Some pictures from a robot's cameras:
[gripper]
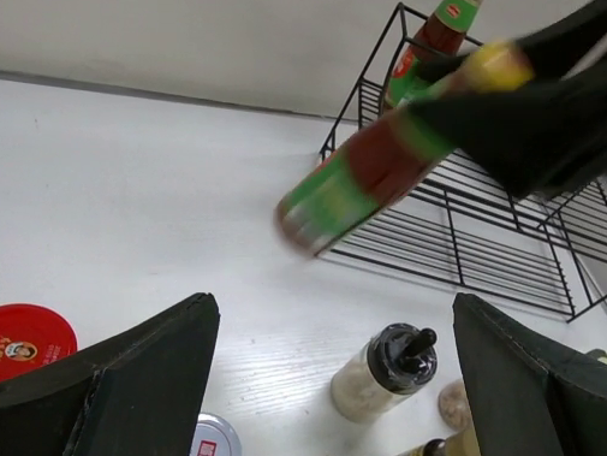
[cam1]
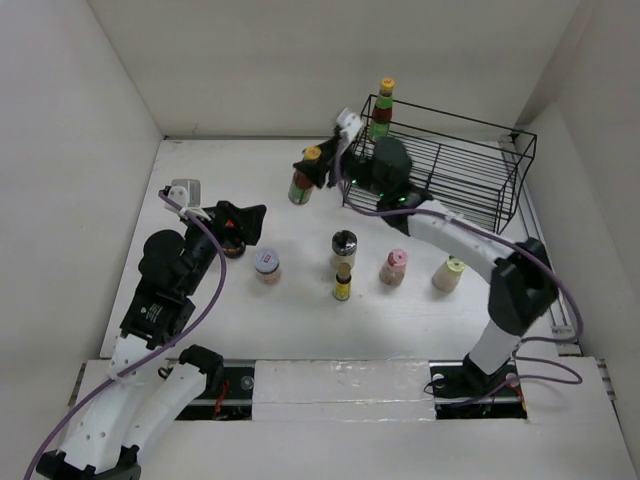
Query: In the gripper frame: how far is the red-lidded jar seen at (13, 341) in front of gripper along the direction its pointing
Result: 0.049 m
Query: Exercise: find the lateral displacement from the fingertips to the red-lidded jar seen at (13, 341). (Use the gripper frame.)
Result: left by 0.192 m
